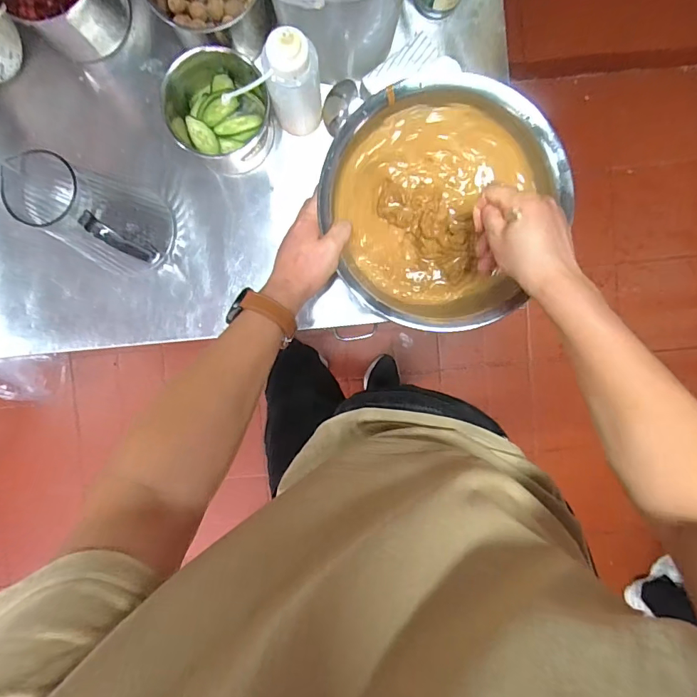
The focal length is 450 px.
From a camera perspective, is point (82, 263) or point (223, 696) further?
point (82, 263)

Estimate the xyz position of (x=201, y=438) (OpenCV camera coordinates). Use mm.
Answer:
(-123, 75, 373)

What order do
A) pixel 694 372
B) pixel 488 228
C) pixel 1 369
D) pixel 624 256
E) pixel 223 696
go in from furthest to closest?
pixel 624 256, pixel 694 372, pixel 1 369, pixel 488 228, pixel 223 696

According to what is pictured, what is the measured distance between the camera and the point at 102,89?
0.754 meters

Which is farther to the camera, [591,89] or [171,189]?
[591,89]

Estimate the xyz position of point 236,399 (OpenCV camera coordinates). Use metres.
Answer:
(-0.102, 0.047, 0.408)

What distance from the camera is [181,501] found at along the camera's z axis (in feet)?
1.124

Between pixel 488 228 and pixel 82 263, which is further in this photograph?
pixel 82 263

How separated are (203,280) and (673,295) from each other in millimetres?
1598

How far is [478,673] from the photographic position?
0.206m

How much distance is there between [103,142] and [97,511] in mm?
588

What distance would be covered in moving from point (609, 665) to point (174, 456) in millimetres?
303

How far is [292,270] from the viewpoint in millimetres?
490

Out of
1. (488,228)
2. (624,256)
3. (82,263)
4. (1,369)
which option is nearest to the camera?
(488,228)

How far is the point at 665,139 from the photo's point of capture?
1442mm

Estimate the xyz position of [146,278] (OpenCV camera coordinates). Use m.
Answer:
(-0.301, -0.105, 0.665)

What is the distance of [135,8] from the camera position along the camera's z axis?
65.7 centimetres

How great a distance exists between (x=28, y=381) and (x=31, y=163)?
0.738m

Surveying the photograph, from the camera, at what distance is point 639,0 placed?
134.8 cm

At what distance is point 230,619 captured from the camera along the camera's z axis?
0.757ft

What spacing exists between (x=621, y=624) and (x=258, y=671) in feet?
0.617

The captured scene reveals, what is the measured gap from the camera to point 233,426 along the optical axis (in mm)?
405

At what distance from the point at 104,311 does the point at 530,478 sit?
0.640m
